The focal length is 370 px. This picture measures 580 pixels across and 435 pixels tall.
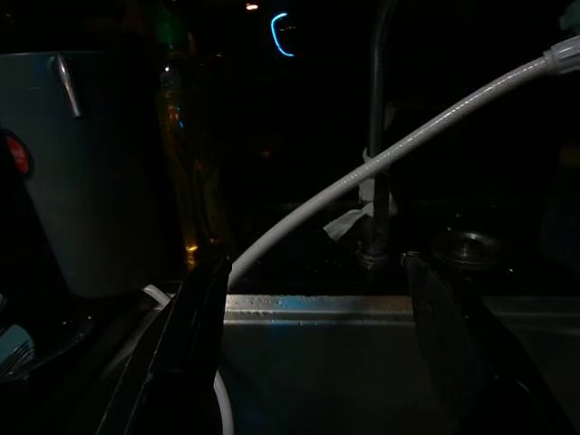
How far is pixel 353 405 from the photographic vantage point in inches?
15.55

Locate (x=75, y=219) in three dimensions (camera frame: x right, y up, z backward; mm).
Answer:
(-207, -8, -352)

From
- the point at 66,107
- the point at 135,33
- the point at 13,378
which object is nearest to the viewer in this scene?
the point at 13,378

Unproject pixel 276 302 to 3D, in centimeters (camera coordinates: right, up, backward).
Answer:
(-1.4, -9.6, -38.6)

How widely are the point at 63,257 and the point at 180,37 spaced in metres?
0.251

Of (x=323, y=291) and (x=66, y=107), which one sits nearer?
(x=66, y=107)

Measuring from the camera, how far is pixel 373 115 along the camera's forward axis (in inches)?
13.81

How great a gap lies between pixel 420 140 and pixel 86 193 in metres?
0.299

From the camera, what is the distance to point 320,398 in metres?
0.397

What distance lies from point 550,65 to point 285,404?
0.391 metres

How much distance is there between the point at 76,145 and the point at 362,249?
30.3 centimetres

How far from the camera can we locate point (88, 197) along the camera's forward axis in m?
0.345

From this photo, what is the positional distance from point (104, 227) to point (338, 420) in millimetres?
324

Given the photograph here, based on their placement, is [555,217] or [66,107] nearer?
[66,107]

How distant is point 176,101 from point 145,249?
161 millimetres

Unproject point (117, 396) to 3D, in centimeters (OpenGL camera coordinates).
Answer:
(-3.0, -3.2, -6.2)

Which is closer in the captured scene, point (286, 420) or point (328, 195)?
point (328, 195)

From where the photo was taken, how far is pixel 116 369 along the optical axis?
0.339 metres

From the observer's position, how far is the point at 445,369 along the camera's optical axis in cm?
8.1

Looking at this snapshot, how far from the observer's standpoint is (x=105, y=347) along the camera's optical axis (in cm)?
34.5

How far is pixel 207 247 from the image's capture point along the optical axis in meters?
0.408

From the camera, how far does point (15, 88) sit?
11.86 inches

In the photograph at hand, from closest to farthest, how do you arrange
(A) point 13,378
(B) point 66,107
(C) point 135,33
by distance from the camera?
1. (A) point 13,378
2. (B) point 66,107
3. (C) point 135,33
